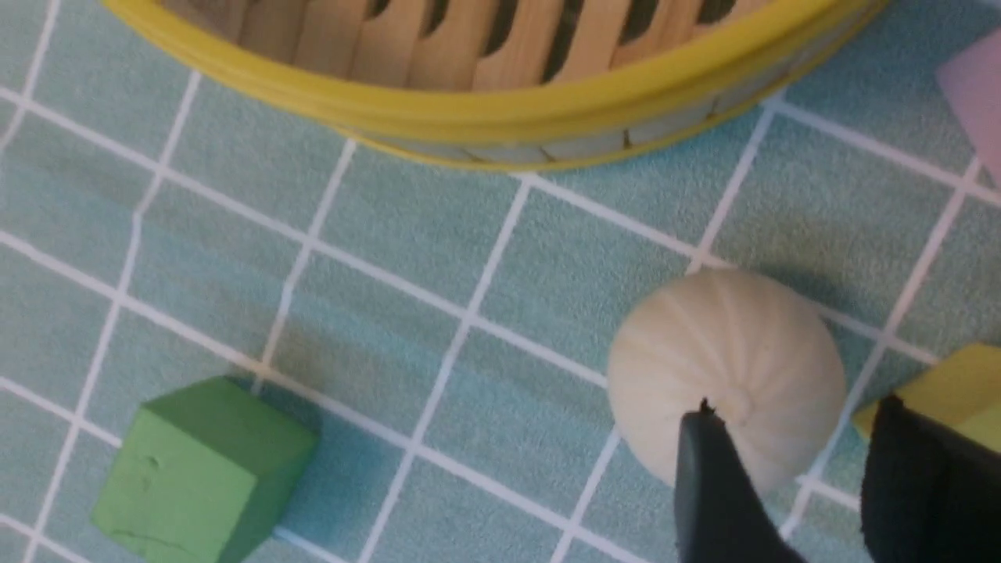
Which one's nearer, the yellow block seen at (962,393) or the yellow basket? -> The yellow basket
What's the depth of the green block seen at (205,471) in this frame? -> 0.169 m
